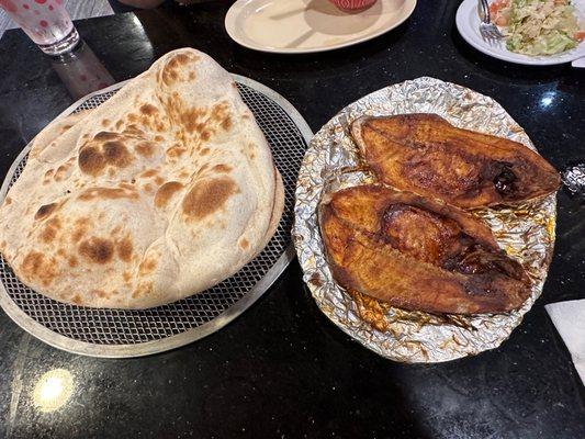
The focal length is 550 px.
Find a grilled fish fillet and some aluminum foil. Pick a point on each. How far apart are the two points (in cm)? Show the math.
Grilled fish fillet: at (418, 254), depth ~ 52.0 cm
Aluminum foil: at (504, 224), depth ~ 55.8 cm
Difference across the image ~ 10.0 cm
Depth difference = 55.8 - 52.0 = 3.8 cm
Straight-line distance = sqrt(difference across the image**2 + depth difference**2) = sqrt(10.0**2 + 3.8**2) = 10.7 cm
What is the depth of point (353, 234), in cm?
52.0
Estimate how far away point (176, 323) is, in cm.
55.8
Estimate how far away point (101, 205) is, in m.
0.508
